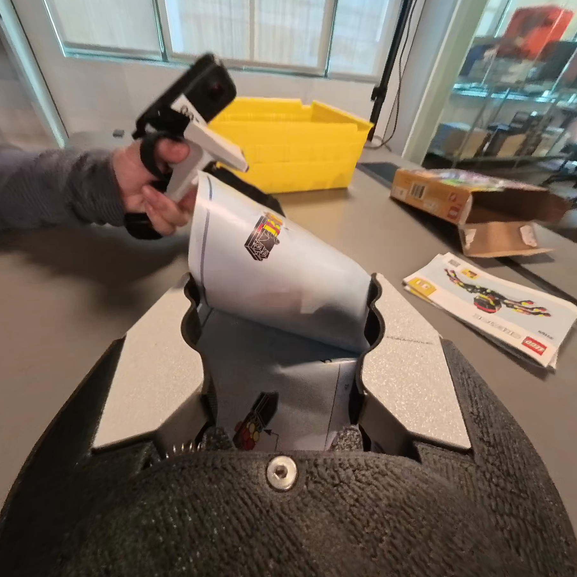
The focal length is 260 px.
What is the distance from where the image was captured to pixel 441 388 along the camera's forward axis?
0.232ft

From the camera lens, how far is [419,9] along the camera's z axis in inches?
103.07

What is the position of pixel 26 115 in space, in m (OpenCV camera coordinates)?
(-1.973, -1.296, 1.935)

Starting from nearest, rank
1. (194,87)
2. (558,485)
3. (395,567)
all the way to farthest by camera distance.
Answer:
1. (395,567)
2. (558,485)
3. (194,87)

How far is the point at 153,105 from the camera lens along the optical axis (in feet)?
0.840

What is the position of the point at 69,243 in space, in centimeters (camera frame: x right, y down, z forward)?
(-24.6, -5.0, 28.6)

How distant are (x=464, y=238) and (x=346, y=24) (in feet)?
10.831

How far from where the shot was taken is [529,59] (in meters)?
2.795

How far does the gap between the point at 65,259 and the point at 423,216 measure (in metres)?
0.488

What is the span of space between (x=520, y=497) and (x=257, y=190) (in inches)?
10.49

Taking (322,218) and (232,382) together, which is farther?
(322,218)

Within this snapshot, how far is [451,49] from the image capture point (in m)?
2.698

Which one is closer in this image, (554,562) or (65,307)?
(554,562)

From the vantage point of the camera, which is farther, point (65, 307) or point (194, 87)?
point (194, 87)

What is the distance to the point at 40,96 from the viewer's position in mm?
1848

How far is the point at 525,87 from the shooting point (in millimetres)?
2995

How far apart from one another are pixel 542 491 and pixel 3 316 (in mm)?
325

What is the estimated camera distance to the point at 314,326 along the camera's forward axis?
0.149 meters

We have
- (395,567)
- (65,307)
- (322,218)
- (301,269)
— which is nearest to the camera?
(395,567)

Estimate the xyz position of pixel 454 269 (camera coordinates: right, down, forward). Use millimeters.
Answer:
(199, -22, 312)

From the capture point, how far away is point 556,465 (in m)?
0.163

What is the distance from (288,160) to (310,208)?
0.260ft

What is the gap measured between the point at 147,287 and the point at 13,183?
0.554ft
